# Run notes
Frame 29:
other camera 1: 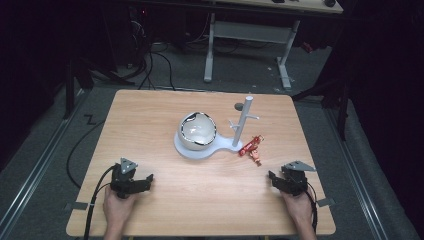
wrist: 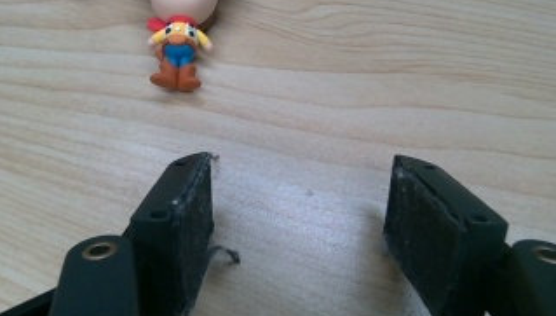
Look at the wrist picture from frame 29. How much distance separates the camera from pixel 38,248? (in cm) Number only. 10.3
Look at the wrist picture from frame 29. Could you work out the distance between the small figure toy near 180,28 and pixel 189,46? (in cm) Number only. 0.6
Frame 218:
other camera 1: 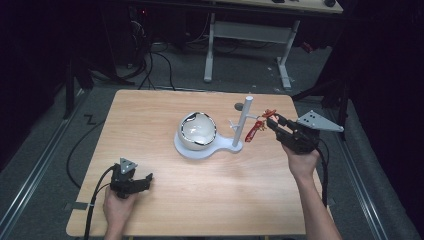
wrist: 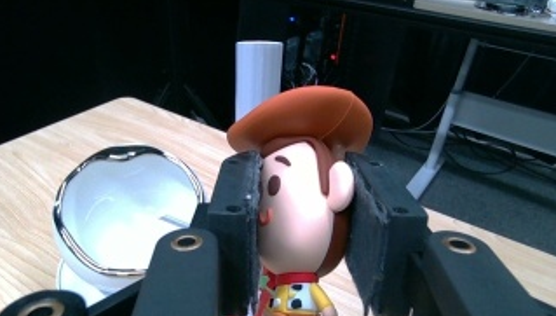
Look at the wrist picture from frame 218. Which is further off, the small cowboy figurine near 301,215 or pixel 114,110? pixel 114,110
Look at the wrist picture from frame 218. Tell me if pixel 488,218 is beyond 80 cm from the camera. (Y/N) Y.
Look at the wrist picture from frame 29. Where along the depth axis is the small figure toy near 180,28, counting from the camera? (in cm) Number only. 13.1
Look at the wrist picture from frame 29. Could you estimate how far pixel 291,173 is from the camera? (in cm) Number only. 11.9
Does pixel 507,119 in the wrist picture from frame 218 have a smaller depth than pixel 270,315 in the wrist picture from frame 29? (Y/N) N.
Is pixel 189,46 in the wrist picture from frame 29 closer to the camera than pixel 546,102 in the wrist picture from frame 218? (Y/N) Y.
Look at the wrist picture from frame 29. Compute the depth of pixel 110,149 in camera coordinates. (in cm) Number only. 12.1
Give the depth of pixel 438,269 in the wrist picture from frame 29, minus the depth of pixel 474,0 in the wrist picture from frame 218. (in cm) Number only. -107.9
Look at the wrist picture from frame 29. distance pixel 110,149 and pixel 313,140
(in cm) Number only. 6.6
